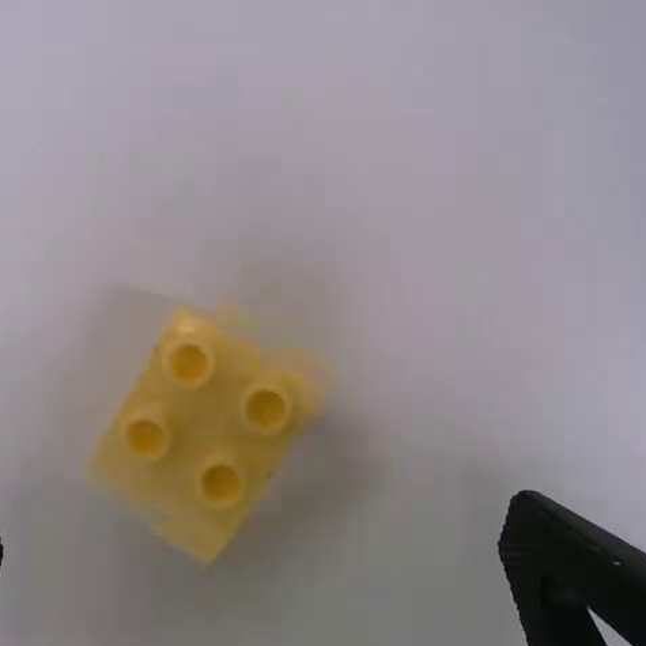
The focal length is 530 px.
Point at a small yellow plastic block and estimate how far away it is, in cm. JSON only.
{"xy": [208, 420], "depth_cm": 9.8}
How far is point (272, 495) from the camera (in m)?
0.12
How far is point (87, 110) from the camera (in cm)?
11.9
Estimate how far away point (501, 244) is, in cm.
11.8
